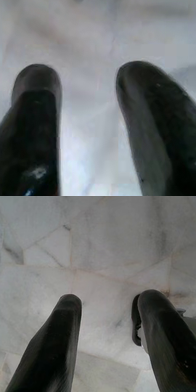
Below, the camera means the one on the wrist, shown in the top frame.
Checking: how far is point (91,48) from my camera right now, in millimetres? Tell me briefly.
The range from the camera to point (91,48) is 819 millimetres.
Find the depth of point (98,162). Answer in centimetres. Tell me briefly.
Measured from the camera, point (98,162) is 74.1 centimetres away.
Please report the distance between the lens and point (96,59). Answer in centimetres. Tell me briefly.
Point (96,59) lies at roughly 81.6 centimetres from the camera.
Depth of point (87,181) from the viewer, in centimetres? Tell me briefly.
Point (87,181) lies at roughly 72.0 centimetres from the camera.
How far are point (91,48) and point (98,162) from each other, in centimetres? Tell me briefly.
The distance separating point (91,48) and point (98,162) is roughly 31.0 centimetres.
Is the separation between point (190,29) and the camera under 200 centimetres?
yep
